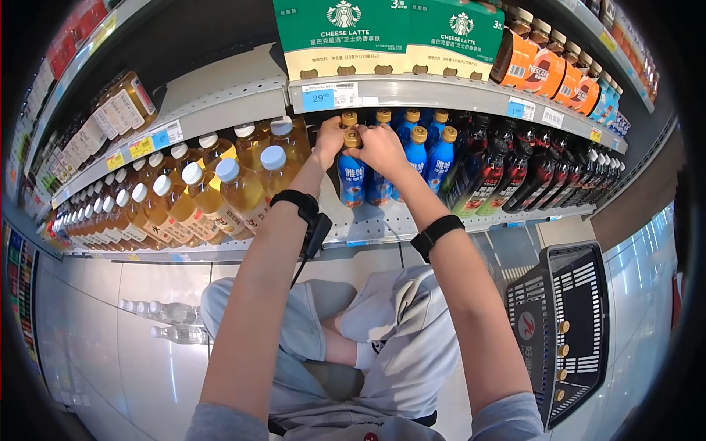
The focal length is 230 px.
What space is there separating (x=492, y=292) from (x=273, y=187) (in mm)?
355

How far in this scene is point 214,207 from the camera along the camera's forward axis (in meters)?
0.399

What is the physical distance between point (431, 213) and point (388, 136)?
0.147 m

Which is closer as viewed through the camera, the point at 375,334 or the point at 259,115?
the point at 259,115

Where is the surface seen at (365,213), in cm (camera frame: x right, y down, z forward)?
(4.5, -2.0, 55.6)

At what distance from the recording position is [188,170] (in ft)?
1.082

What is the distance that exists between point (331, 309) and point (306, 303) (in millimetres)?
128

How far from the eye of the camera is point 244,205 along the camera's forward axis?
0.401m

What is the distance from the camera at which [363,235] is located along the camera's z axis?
53.5 centimetres

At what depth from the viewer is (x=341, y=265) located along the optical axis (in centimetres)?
61.9

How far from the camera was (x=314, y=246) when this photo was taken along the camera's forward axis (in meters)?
0.322

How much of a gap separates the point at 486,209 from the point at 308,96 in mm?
499

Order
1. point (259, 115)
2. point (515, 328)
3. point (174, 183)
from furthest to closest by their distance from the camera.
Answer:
point (515, 328), point (174, 183), point (259, 115)

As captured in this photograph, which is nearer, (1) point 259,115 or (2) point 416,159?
(1) point 259,115

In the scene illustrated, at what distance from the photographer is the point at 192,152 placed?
15.50 inches

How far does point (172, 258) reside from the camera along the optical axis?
0.551 metres

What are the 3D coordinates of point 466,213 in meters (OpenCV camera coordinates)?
(0.299, -0.021, 0.512)

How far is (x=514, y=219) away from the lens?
54.4cm

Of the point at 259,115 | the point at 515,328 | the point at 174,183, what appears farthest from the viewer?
the point at 515,328

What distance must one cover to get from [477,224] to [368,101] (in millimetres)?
451

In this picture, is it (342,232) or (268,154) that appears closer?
(268,154)

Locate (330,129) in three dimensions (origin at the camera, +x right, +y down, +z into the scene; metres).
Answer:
(-0.028, -0.160, 0.371)

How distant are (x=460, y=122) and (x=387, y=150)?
279 millimetres
